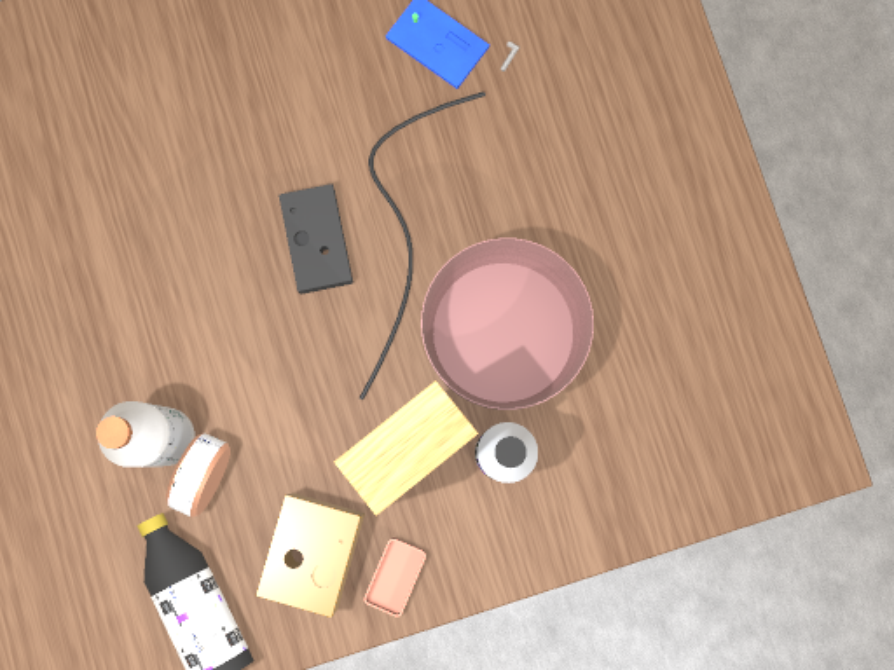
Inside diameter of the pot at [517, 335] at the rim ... 176 mm
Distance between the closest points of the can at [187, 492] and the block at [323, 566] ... 78 mm
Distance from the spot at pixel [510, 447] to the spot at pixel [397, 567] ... 240 mm
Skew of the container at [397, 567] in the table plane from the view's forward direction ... 23 degrees
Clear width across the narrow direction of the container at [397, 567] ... 40 mm
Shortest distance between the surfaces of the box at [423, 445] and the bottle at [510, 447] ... 7 mm
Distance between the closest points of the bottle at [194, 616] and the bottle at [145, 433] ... 50 mm
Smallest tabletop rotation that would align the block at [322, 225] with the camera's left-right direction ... 78 degrees
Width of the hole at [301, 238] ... 17 mm
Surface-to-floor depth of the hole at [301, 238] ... 8 mm
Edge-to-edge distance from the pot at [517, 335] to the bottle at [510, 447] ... 14 mm
